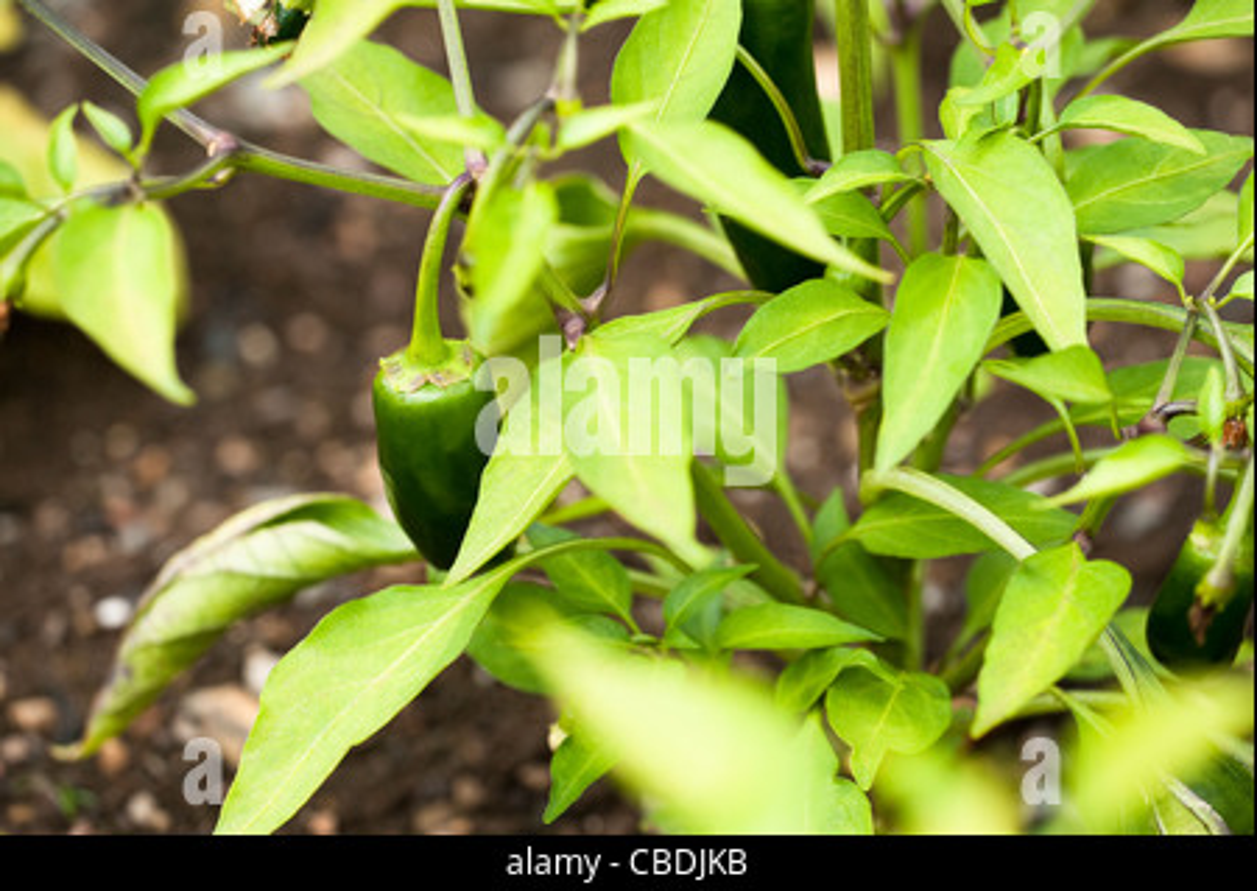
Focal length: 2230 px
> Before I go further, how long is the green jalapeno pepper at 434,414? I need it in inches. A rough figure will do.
3 inches
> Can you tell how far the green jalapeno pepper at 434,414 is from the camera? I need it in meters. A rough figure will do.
0.49 meters
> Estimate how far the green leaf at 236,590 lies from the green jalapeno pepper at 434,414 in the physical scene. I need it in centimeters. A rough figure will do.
11 centimeters
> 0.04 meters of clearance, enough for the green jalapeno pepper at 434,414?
Yep
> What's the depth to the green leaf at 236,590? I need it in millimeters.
565 millimeters
